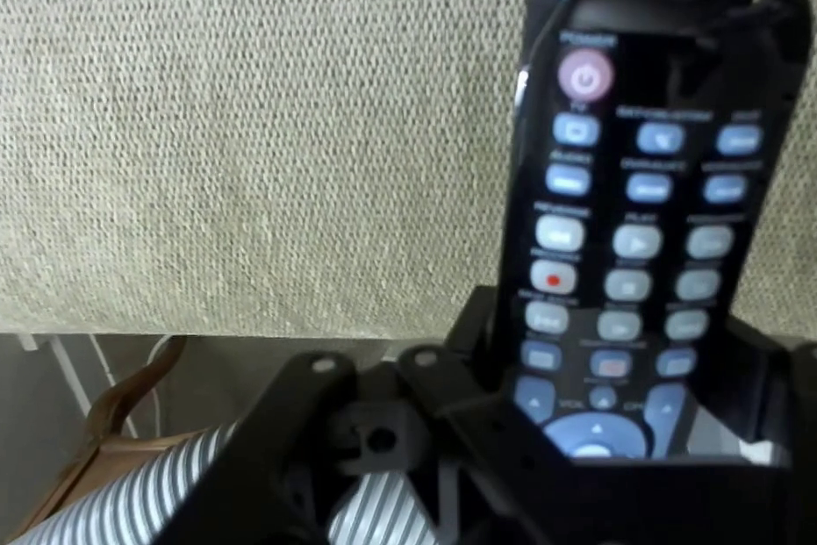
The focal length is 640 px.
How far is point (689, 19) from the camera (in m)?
0.10
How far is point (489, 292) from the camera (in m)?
0.15
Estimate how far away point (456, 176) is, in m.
0.24
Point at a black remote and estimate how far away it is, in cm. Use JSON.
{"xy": [637, 177], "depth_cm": 11.3}
